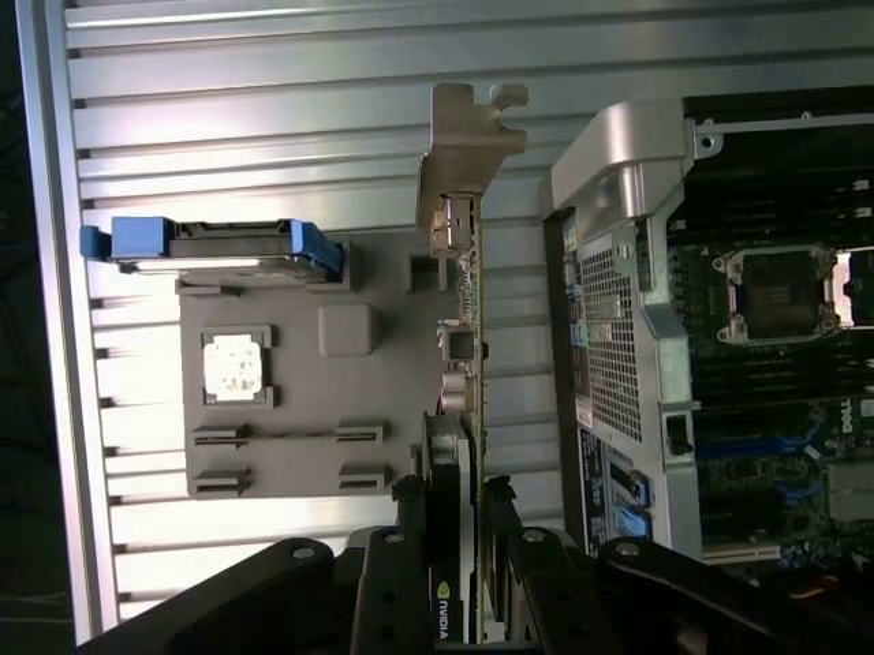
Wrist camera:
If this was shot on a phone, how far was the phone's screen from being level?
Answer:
2 deg
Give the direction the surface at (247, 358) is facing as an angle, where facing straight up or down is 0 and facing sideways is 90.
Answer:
2 deg
